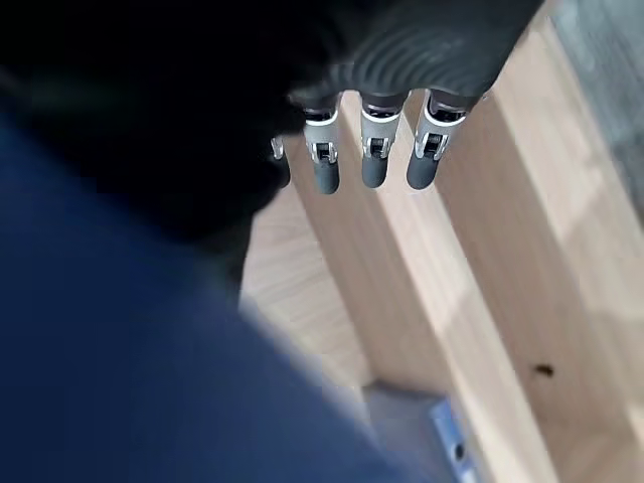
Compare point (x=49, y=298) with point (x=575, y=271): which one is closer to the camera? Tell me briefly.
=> I'd say point (x=49, y=298).
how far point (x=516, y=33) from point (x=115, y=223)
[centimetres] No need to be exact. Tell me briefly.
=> Estimated: 10 cm.
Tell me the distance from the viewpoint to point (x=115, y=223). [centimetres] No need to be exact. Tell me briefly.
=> 7 cm.
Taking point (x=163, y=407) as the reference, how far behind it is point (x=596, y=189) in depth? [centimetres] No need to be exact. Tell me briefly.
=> Estimated 50 cm.
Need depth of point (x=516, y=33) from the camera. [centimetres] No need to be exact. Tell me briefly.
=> 7 cm from the camera.
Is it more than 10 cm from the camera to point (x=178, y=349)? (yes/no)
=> No
